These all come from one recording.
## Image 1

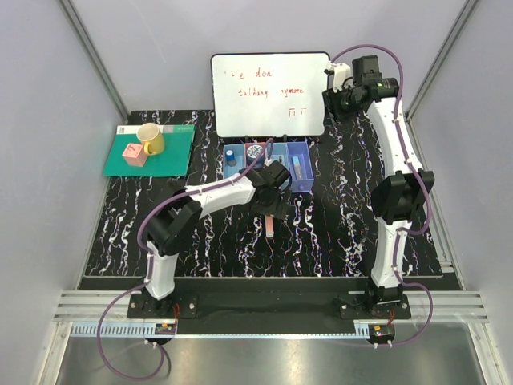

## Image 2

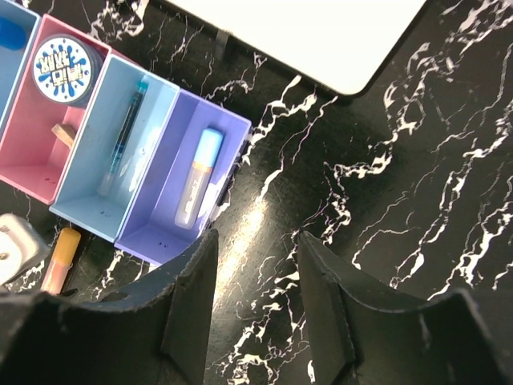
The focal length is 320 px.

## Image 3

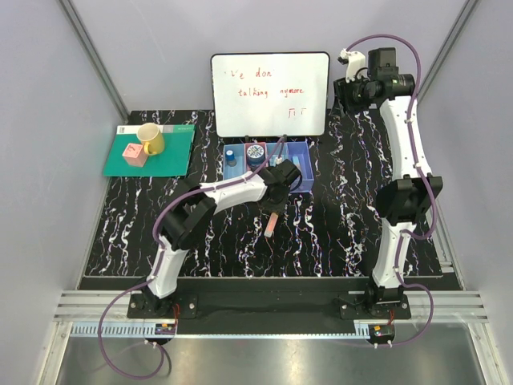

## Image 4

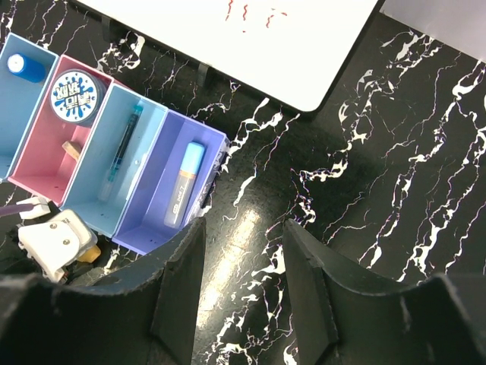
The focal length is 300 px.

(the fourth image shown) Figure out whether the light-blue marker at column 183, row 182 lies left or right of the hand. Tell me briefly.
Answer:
My answer: left.
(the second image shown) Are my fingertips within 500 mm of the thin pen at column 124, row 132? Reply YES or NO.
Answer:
YES
